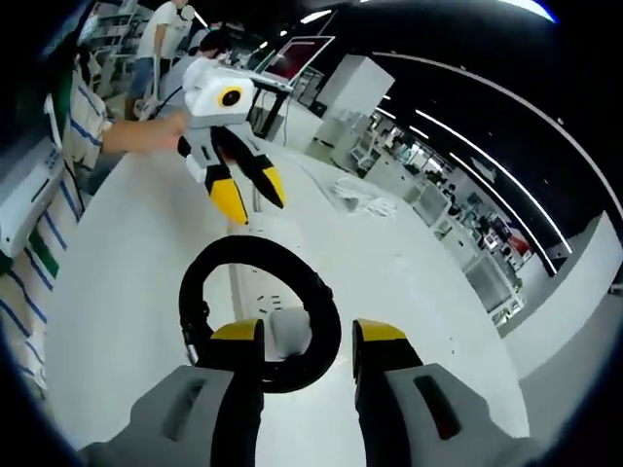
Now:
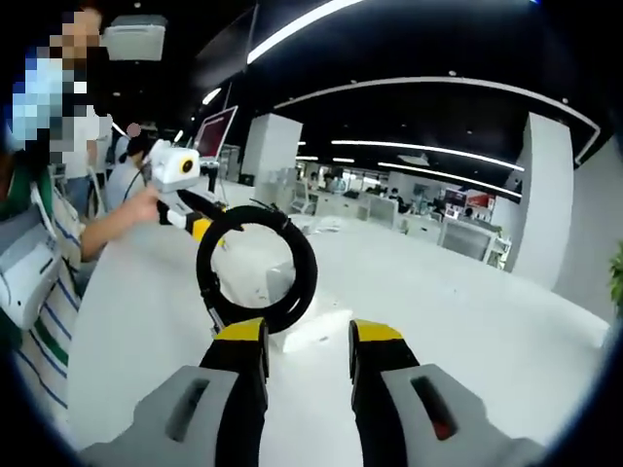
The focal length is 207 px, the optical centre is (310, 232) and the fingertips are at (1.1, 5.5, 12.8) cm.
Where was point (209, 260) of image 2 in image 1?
[203, 281]
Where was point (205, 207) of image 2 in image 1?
[244, 156]
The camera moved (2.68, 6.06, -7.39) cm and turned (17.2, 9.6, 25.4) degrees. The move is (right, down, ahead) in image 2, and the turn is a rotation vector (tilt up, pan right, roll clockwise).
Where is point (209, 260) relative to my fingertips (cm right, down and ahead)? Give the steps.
Match in image 1: (203, 281)
Lens distortion: large, but it mostly cancels out here
Without the rotation = (203, 281) rotated by (-17.2, -9.6, -25.4) degrees = (189, 429)
Shift in y = 429 - 260 = 169 px
Pixels from centre = 429 - 232 = 197 px
Depth = (focal length · move down - pixels from centre · move ahead) / shift = (207 · 6.06 - 197 · (-7.39)) / 169 = (1254.42 - (-1455.83)) / 169 = 2710.25 / 169 = 16.0 cm
Right of the camera ≈ -8.6 cm
Down from the camera ≈ 2.4 cm
Offset = (right, down, depth) - fingertips = (-8.6, 2.4, 16.0) - (1.1, 5.5, 12.8) = (-9.7, -3.1, 3.2) cm
Between the fingers? no
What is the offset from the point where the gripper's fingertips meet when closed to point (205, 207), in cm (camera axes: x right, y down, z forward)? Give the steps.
Match in image 1: (244, 156)
Lens distortion: small
Without the rotation = (244, 156) rotated by (-17.2, -9.6, -25.4) degrees = (194, 260)
Shift in y = 260 - 207 = 53 px
Pixels from centre = 260 - 232 = 28 px
Depth = (focal length · move down - pixels from centre · move ahead) / shift = (207 · 6.06 - 28 · (-7.39)) / 53 = (1254.42 - (-206.92)) / 53 = 1461.34 / 53 = 27.6 cm
Right of the camera ≈ -15.5 cm
Down from the camera ≈ -3.6 cm
Offset = (right, down, depth) - fingertips = (-15.5, -3.6, 27.6) - (1.1, 5.5, 12.8) = (-16.6, -9.1, 14.8) cm
Between the fingers? no
